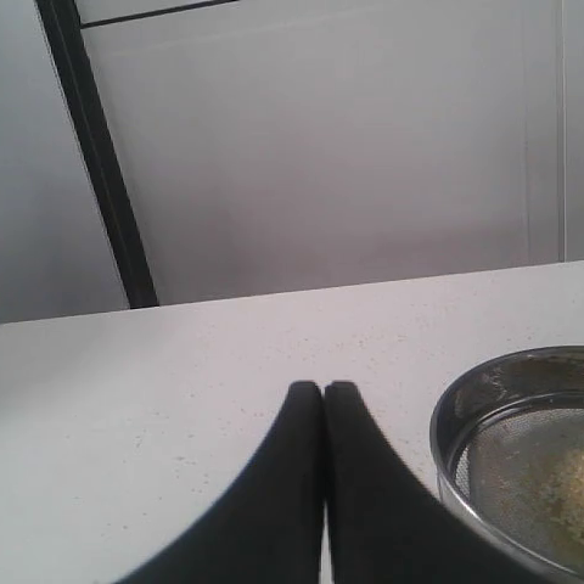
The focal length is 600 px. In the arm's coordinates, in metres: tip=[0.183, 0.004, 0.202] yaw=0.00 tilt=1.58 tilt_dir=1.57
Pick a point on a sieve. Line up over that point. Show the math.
Sieve: pixel (527, 406)
Spot straight below the gripper: below the image
Error right in the image ≈ 0.136 m
Error up in the image ≈ 0.278 m
Image right, in the arm's axes = (cos(yaw), sin(yaw)) = (cos(0.00), sin(0.00)) = (1.000, 0.000)
Image up, in the arm's axes = (-sin(yaw), cos(yaw)) = (0.000, 1.000)
Move = error right · image right + error up · image up = 0.136 · (1.000, 0.000) + 0.278 · (0.000, 1.000) = (0.136, 0.278) m
New position = tip + move = (0.183, 0.004) + (0.136, 0.278) = (0.319, 0.282) m
Distance to move = √(0.136² + 0.278²) = 0.309 m
Lined up before moving (within 0.02 m)? 0.309 ≥ 0.02, so no
